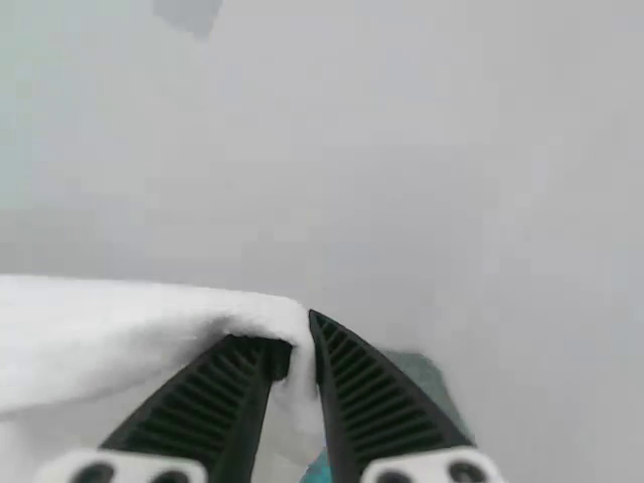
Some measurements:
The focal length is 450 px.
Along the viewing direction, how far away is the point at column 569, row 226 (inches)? 22.9 in
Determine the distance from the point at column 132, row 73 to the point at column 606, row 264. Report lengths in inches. 22.5 in
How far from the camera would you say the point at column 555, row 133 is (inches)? 22.7 in
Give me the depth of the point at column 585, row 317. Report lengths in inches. 22.1 in
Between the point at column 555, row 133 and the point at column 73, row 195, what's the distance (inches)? 23.2 in
